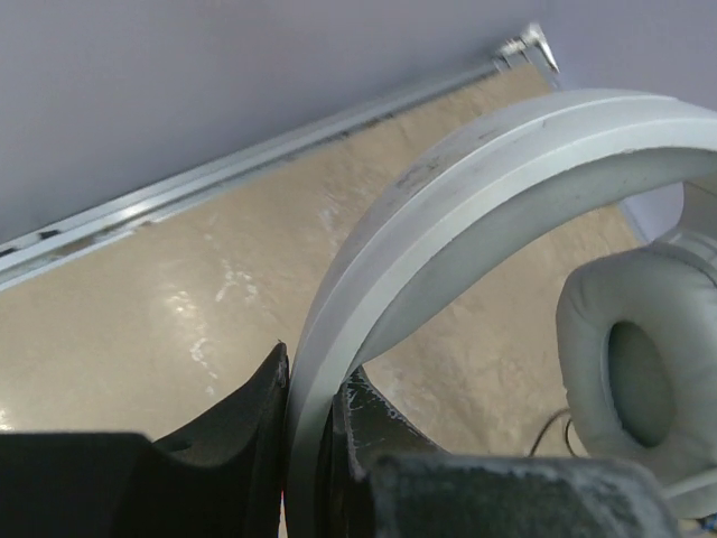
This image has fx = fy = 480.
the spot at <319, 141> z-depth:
45.9 centimetres
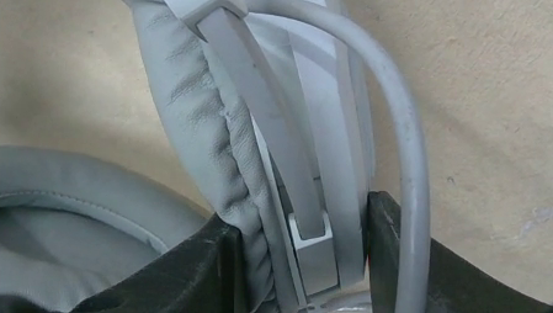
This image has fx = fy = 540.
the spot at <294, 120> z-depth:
11.3 centimetres
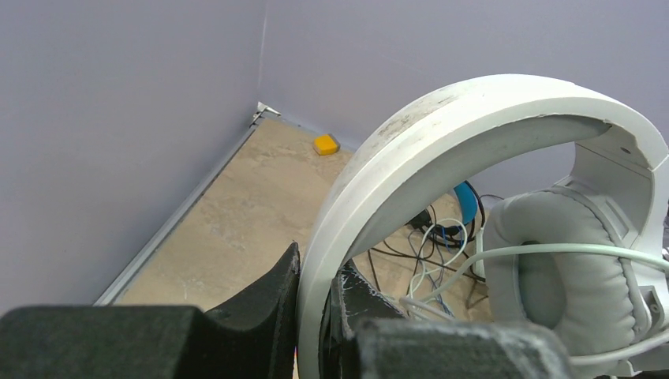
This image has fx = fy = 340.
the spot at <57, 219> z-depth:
38.3 centimetres
